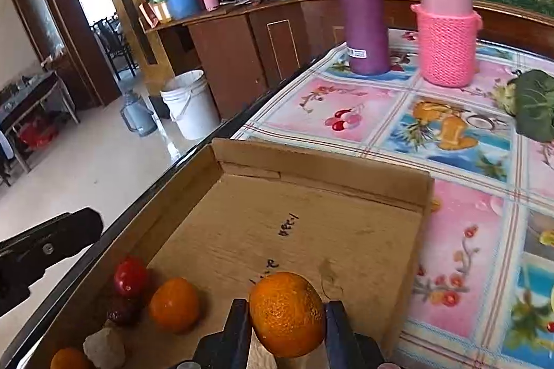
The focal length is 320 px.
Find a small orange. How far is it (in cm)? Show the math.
Position in the image: (287, 315)
Edge pixels: (279, 271), (296, 358)
Span in pixels = √((296 − 279)² + (358 − 271)²) = 89 px
Physical span ≈ 3.3 cm
Distance from the camera = focal length × physical span ÷ span in pixels = 320 × 3.3 ÷ 89 = 11.9 cm
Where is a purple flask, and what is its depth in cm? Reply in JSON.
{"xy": [359, 0], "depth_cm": 33.1}
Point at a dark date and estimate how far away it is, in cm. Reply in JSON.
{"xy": [123, 311], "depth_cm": 20.7}
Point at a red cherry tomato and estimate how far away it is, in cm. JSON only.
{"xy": [131, 276], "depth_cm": 21.6}
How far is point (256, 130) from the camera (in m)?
0.357
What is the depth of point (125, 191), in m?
1.725
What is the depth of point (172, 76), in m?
1.859
